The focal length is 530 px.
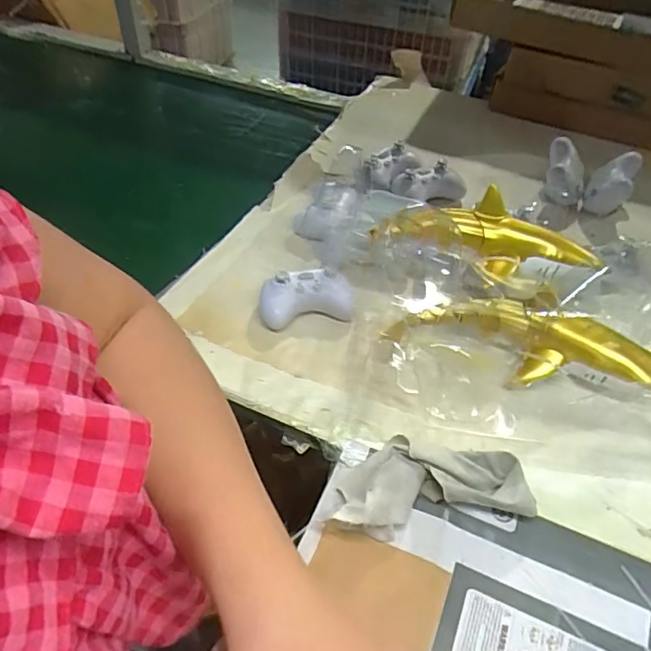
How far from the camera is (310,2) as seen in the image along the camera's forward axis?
1589mm

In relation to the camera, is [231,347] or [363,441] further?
[231,347]

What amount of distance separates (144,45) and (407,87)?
0.564 meters

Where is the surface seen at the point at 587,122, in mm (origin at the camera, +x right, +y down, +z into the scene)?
(482, -374, 982)

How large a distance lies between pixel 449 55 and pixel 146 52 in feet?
3.026

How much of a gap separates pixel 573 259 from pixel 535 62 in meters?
0.496

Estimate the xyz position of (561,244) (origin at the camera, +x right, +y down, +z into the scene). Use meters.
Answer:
(0.256, -0.088, 0.580)

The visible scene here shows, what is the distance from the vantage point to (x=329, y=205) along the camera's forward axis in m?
0.735

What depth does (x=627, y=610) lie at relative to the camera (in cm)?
43.5

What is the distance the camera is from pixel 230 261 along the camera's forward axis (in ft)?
2.328

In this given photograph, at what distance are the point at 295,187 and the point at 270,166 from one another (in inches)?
5.43

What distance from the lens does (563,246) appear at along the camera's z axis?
0.581 metres

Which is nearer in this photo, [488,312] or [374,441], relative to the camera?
[374,441]

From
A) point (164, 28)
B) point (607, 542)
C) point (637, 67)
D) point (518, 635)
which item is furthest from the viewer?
point (164, 28)

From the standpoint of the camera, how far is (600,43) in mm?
849

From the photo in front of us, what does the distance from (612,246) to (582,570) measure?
430 mm

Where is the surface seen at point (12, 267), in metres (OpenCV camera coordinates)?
(-0.125, -0.023, 0.213)

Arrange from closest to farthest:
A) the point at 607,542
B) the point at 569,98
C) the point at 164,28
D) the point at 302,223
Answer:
the point at 607,542 → the point at 302,223 → the point at 569,98 → the point at 164,28

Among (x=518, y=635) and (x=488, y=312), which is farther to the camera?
(x=488, y=312)

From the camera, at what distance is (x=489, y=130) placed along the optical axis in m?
1.027

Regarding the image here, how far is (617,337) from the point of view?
1.786ft

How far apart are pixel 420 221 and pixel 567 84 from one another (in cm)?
56.1

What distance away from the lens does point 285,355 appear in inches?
23.55
